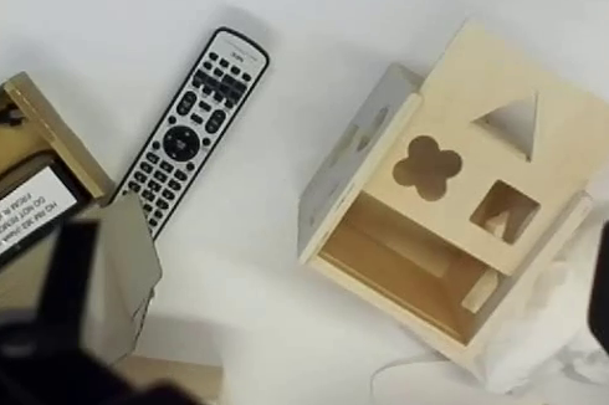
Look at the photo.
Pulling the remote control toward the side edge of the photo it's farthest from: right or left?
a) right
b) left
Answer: a
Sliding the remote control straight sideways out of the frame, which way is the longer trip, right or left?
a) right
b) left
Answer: a
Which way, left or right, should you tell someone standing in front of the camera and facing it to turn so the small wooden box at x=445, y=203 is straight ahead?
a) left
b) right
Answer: a
